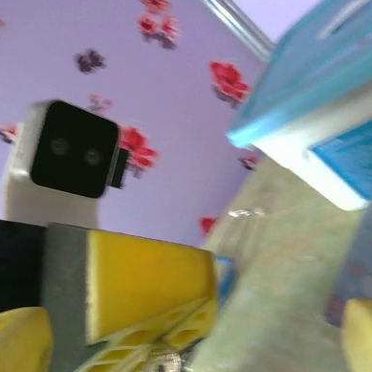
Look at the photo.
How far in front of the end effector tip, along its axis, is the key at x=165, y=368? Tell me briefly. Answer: The approach-axis offset between the TCP and the key at x=165, y=368 is 1.7 centimeters.
